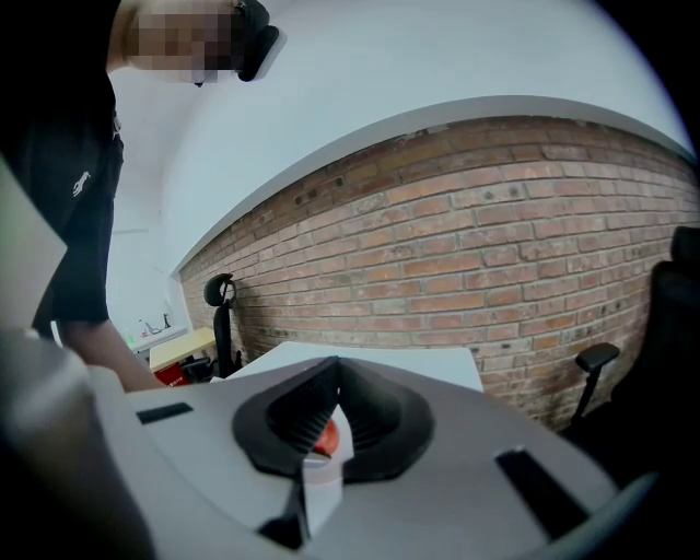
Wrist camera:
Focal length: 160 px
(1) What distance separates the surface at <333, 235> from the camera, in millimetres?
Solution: 555 millimetres.
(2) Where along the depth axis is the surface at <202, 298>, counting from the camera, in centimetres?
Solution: 115.8 centimetres.
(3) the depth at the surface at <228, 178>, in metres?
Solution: 0.556 metres.
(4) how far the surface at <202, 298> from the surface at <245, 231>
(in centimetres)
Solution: 95.4 centimetres.
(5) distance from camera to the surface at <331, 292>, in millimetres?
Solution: 596 millimetres.
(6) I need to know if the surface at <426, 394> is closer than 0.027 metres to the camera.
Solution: No.
